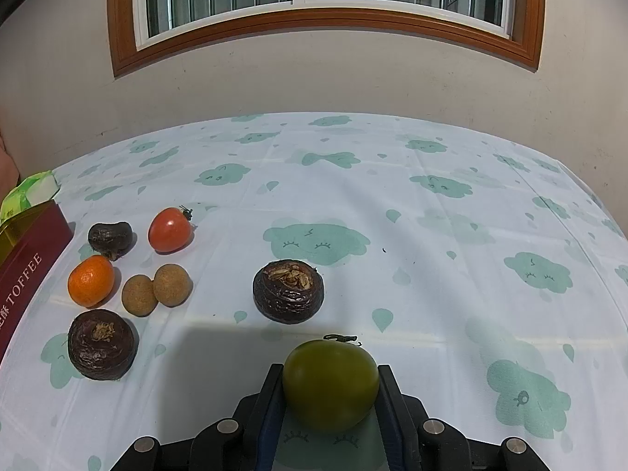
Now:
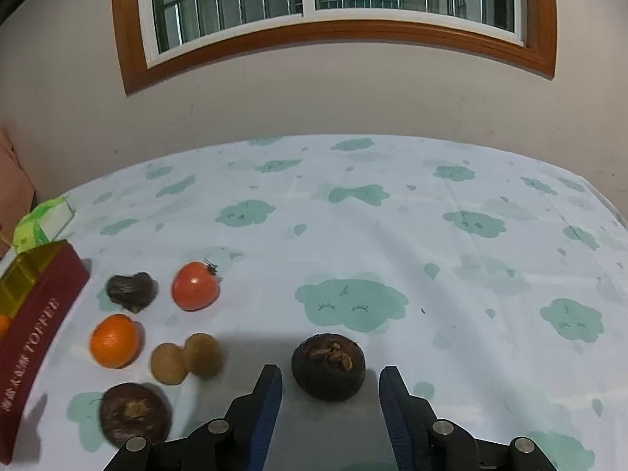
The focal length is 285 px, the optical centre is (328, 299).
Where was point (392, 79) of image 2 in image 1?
[375, 66]
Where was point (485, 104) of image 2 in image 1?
[467, 92]
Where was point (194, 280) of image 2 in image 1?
[170, 222]
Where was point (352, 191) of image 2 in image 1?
[325, 156]
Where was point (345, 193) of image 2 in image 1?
[317, 157]
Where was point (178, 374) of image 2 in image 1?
[147, 301]
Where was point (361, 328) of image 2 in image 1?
[323, 262]
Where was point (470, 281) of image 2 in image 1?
[432, 229]
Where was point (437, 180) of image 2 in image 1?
[408, 150]
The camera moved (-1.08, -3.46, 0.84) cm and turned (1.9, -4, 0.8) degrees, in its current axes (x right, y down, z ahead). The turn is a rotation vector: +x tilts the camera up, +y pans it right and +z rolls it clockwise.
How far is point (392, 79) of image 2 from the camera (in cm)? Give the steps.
Same point in image 1: (375, 66)
Lens distortion: too large to triangulate
Depth by eye ≈ 63.6 cm
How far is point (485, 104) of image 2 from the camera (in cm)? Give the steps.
Same point in image 1: (467, 92)
Lens distortion: too large to triangulate
Depth by eye ≈ 61.4 cm
